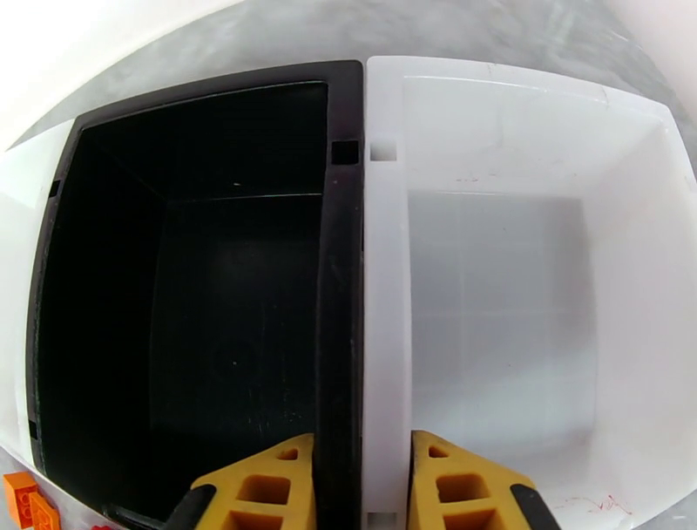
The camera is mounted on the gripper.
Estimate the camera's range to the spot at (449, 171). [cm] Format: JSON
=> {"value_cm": 14.7}
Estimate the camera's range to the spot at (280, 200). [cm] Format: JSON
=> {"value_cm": 16.8}
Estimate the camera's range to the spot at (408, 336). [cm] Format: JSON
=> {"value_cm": 7.9}
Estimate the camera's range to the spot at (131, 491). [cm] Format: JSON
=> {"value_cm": 11.5}
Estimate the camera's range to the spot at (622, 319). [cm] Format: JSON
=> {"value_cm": 12.8}
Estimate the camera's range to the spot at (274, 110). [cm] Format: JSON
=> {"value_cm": 10.9}
